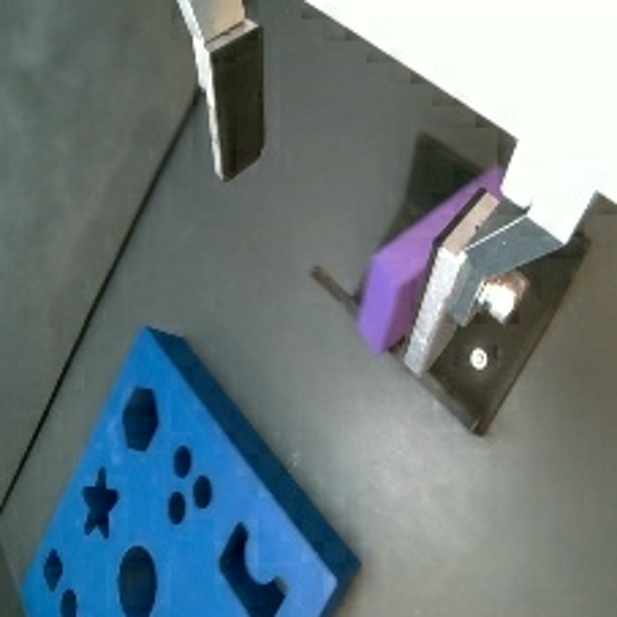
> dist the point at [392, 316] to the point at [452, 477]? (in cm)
around 11.3 centimetres
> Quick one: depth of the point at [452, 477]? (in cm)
around 29.0 centimetres
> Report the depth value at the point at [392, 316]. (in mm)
around 233 millimetres
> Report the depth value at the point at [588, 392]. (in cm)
around 26.5 centimetres
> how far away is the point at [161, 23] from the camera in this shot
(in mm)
around 426 millimetres
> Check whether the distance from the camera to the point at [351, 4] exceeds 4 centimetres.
yes
